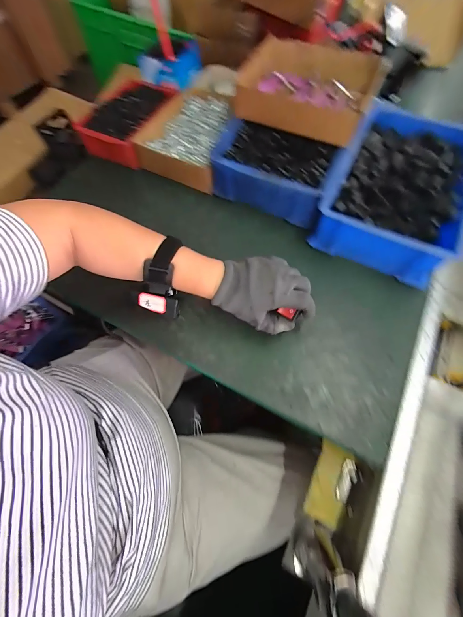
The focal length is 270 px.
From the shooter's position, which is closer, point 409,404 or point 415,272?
point 409,404

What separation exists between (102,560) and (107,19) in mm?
1245

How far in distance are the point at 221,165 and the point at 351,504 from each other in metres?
0.53

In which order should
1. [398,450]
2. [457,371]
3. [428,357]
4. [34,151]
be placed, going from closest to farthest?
[398,450] < [428,357] < [457,371] < [34,151]

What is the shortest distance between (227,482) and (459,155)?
67.6 cm

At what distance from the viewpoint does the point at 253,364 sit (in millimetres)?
378

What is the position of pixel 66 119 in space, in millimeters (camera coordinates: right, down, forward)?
(-445, -513, 734)

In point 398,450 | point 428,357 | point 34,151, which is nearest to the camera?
point 398,450

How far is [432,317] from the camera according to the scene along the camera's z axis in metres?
0.42

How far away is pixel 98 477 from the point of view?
294mm

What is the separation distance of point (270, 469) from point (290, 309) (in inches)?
12.09

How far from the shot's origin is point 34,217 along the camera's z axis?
0.27 meters

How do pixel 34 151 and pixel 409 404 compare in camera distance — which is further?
pixel 34 151

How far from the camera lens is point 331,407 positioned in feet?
1.17

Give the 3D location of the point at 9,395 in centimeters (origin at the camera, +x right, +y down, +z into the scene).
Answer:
(-17.4, 6.8, 21.2)

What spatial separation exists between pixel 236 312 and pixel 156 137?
16.88 inches

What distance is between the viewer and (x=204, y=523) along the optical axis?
41.0 centimetres

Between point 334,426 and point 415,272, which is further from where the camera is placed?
point 415,272

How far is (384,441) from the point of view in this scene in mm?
340

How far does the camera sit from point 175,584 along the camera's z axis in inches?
14.84

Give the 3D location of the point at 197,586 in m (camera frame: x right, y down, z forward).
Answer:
(-0.051, 0.418, 0.407)

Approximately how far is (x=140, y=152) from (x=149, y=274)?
0.32 metres

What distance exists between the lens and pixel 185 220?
0.51 meters
